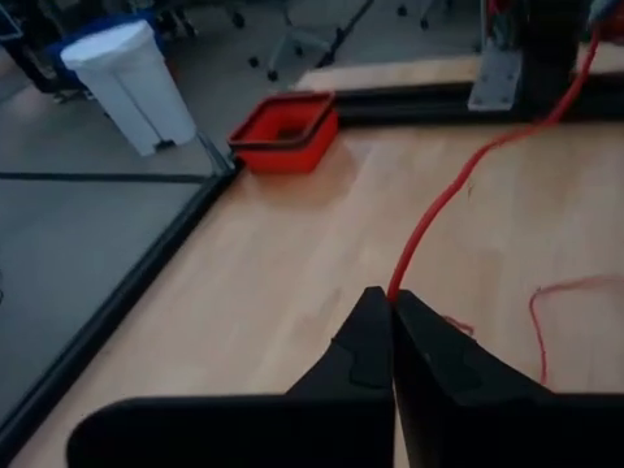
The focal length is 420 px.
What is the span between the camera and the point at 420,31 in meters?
2.692

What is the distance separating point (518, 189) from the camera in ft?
1.278

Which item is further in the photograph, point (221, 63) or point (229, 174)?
point (221, 63)

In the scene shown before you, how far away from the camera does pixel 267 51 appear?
10.743ft

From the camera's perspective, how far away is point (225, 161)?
0.546 metres

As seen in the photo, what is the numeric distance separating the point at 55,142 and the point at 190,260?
327.7cm

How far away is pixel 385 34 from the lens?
282.3 centimetres

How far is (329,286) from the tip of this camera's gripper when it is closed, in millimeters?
275

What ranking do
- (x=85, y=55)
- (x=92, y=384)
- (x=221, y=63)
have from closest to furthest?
(x=92, y=384) < (x=85, y=55) < (x=221, y=63)

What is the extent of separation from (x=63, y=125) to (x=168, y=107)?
1480mm

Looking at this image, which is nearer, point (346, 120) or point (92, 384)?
point (92, 384)

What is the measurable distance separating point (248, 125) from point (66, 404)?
365 mm

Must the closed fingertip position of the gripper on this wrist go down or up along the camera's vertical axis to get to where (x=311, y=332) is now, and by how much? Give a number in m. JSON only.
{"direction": "down", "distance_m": 0.062}

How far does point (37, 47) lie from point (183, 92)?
120.6cm

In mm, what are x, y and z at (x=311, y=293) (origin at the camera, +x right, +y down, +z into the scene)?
(0, 54, 383)

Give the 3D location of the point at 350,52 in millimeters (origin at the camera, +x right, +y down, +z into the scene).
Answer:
(258, -1195, 2763)

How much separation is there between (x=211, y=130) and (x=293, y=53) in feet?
3.120

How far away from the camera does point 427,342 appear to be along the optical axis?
2.91 inches

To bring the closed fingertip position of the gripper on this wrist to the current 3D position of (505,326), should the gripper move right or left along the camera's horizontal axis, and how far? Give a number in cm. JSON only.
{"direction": "right", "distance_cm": 12.1}

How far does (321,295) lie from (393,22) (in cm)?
305.1

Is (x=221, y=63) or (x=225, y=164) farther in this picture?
(x=221, y=63)

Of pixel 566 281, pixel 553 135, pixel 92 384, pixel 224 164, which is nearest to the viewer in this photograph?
pixel 566 281

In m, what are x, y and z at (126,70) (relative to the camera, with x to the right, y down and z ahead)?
(-0.924, -0.821, 2.218)

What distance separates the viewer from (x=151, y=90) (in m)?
2.336

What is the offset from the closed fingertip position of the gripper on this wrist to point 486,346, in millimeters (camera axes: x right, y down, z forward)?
(105, 61, 184)

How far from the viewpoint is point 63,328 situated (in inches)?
67.78

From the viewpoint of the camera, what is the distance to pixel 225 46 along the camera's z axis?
3672mm
